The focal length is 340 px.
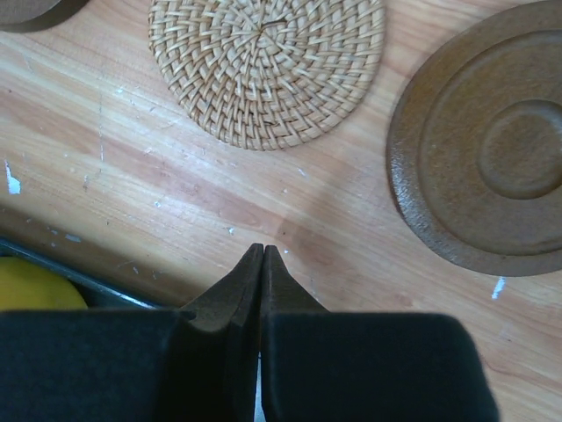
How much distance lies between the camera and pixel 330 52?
139mm

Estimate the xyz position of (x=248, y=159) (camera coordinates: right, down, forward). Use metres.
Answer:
(-0.014, -0.023, 0.161)

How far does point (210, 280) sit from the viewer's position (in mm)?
180

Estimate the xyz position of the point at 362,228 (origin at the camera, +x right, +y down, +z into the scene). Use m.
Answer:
(0.040, 0.009, 0.163)

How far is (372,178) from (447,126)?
0.037 metres

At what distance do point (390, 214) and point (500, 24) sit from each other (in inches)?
3.34

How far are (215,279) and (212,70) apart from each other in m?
0.102

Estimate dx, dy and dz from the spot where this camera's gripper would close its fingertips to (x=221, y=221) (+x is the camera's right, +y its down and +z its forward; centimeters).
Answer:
(-2.2, -1.3, 2.2)

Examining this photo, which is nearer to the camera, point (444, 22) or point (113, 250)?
point (444, 22)

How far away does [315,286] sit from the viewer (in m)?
0.173

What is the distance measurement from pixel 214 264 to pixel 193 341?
0.140 m

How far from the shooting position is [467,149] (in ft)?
0.463

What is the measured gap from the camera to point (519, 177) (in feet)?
0.466

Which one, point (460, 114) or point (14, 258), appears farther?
point (14, 258)

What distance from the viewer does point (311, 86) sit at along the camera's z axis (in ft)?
0.470

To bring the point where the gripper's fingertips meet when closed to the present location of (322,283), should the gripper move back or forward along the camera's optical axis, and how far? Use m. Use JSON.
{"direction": "forward", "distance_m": 0.023}

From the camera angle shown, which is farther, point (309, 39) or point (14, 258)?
point (14, 258)

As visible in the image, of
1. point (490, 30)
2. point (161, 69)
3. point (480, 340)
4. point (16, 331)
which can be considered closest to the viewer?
point (16, 331)

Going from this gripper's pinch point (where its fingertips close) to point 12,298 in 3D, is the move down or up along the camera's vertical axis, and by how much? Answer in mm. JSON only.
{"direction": "down", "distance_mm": 23}

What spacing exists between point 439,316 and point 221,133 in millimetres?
133

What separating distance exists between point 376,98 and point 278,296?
0.101m

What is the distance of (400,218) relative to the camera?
0.524 feet

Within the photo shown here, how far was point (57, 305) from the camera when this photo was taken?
16.9 cm

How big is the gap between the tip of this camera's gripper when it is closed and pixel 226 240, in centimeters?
3.1

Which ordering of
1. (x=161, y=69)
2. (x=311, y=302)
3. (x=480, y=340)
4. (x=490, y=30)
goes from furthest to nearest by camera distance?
(x=480, y=340)
(x=161, y=69)
(x=490, y=30)
(x=311, y=302)

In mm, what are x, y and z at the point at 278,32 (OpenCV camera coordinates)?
(0, -73, 140)

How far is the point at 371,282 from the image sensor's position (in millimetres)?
169
